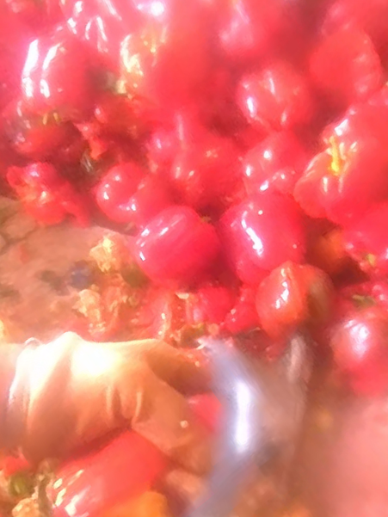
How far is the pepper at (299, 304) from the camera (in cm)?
62.1
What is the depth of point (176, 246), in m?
0.621
